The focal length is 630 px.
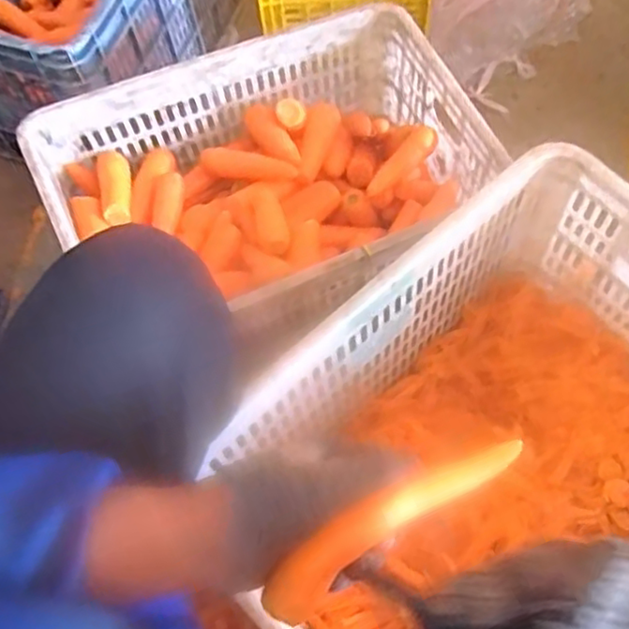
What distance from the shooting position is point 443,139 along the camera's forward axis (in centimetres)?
95.8

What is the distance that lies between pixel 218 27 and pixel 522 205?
0.80m

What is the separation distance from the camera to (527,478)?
80.3 centimetres

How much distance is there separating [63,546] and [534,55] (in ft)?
4.29

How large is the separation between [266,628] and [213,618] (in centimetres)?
32.5

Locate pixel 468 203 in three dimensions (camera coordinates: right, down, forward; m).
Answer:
(0.180, -0.121, 0.729)

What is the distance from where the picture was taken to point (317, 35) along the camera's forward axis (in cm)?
94.9

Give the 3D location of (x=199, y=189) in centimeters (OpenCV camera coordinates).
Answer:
(-15.4, -16.8, 97.7)

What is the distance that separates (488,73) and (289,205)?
2.001 ft

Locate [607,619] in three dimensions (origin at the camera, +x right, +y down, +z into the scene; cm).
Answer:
(12.7, 13.2, 24.3)

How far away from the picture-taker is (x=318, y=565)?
34.5cm

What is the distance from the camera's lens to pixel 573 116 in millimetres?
1270

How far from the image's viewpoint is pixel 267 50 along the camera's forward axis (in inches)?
36.90

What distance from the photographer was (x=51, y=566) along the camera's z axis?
322mm

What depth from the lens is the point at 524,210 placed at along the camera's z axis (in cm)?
82.9

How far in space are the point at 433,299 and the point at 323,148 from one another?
29.9 cm

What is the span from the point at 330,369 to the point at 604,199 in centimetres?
39.0

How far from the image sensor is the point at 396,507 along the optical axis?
1.163ft
